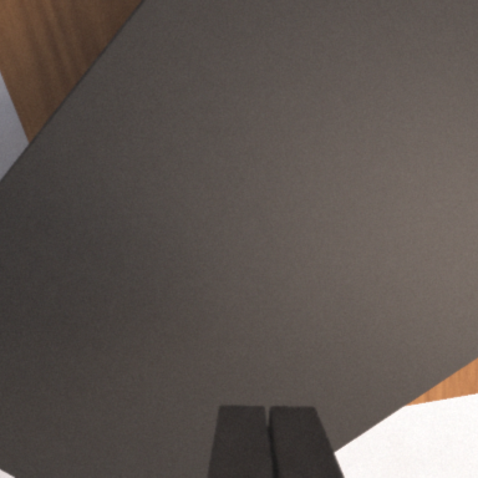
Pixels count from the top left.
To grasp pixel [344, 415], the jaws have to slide right.
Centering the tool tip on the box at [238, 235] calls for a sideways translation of 5 mm to the left.
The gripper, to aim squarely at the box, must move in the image up.
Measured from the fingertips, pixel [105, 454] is 86 mm away.
